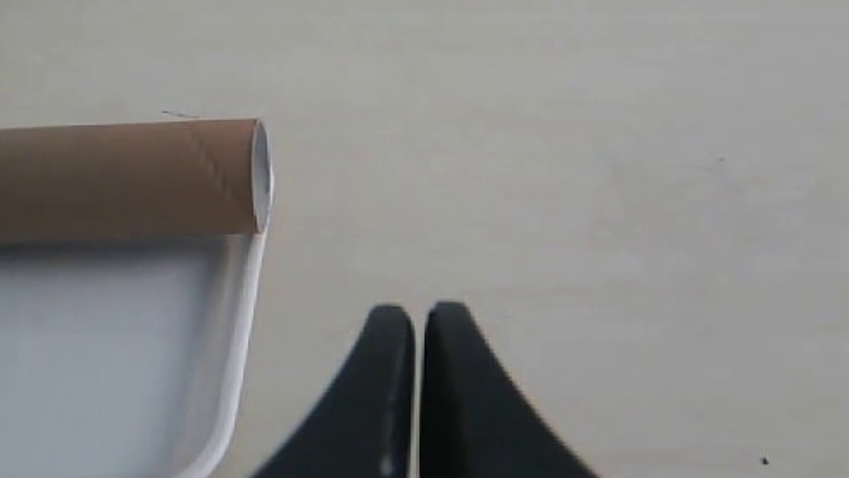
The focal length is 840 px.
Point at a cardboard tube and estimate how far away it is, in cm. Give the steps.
Location: (59, 184)
Edge pixels: (73, 128), (78, 241)
Size in the image = sqrt((78 - 73)^2 + (241 - 128)^2) = 113 px
True size ≈ 4.7 cm
Depth = focal length * true size / size in the image = 840 * 4.7 / 113 = 34.9 cm
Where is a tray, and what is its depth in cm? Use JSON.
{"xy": [62, 381], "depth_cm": 32.6}
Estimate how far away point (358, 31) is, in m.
0.55
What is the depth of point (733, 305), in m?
0.36
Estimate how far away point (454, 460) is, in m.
0.08
